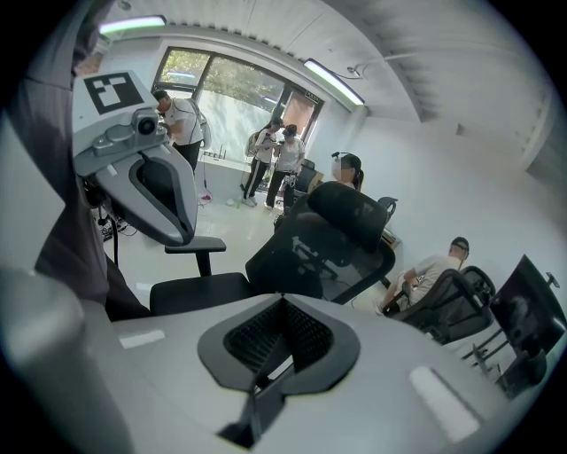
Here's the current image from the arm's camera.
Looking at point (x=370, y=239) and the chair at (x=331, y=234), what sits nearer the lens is point (x=370, y=239).
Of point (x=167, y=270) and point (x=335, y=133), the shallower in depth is point (x=167, y=270).
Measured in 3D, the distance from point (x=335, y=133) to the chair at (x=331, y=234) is 331 centimeters.
